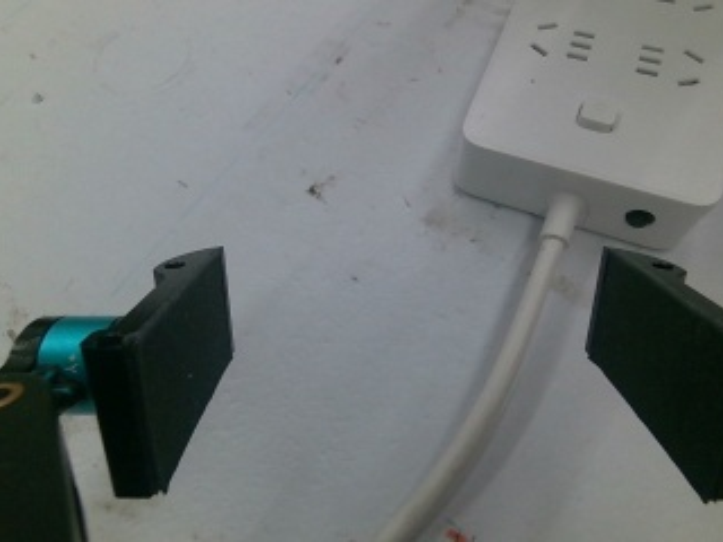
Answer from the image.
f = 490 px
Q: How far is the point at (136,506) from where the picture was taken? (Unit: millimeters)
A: Around 145 millimeters.
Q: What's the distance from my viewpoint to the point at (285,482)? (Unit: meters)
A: Around 0.146 meters.
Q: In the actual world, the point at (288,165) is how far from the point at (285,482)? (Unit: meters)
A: Around 0.124 meters.
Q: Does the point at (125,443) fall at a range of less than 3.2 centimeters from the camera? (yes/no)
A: No.
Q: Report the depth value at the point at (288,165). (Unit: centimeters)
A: Around 20.8 centimeters.
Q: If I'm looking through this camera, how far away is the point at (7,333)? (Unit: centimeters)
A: Around 17.8 centimeters.
